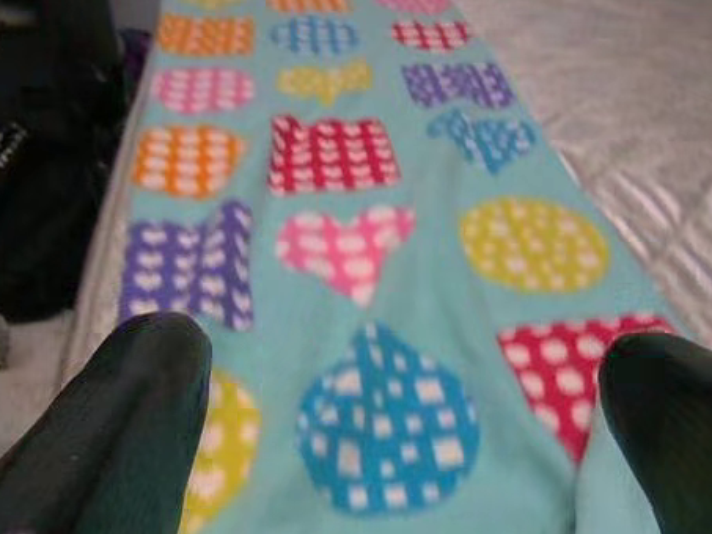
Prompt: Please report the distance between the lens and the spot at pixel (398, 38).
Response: It's 960 millimeters away.

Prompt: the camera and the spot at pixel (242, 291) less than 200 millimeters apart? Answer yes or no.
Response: No

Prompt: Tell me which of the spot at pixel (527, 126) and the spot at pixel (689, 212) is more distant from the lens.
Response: The spot at pixel (527, 126) is the farther one.

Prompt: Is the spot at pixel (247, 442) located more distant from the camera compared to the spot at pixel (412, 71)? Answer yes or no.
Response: No

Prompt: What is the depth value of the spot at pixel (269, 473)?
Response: 359 millimeters from the camera.

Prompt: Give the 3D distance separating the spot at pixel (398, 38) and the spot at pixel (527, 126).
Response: They're about 302 millimeters apart.

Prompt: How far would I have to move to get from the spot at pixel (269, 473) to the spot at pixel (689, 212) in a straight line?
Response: Around 500 millimeters, point to point.

